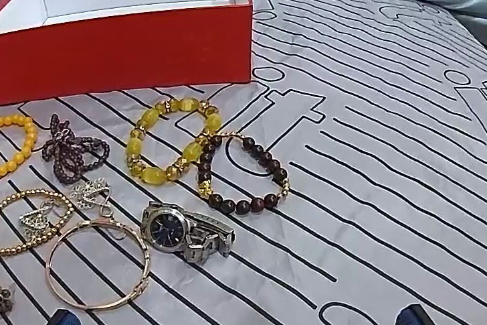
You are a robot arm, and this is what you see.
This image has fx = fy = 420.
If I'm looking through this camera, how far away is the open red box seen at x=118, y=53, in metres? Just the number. 0.286
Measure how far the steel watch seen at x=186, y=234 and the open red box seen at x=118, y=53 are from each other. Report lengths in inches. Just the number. 6.3
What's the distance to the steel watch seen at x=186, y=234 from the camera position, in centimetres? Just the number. 21.1
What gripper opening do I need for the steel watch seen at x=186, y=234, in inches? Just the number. 1.0
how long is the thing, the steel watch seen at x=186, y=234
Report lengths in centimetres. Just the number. 5.1
